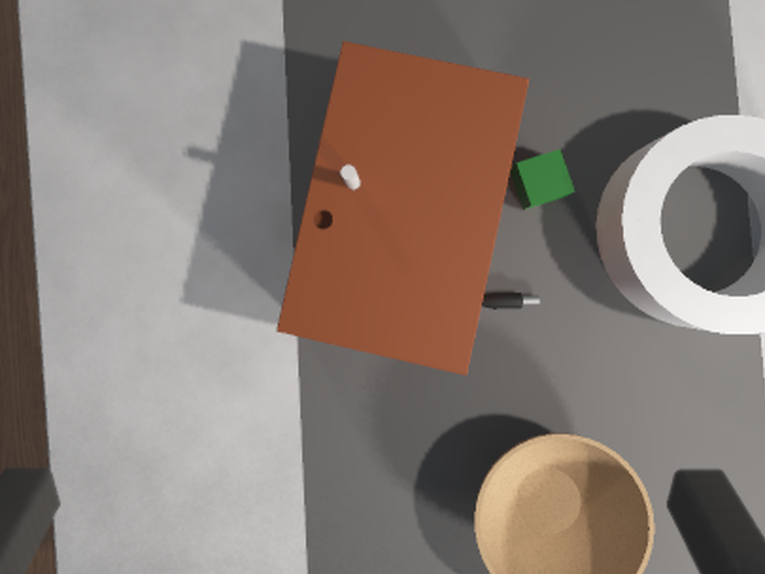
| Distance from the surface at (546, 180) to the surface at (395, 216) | 101mm |
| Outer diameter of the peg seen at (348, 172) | 7mm |
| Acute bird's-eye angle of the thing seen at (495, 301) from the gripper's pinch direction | 1° |
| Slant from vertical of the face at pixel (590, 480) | 47° |
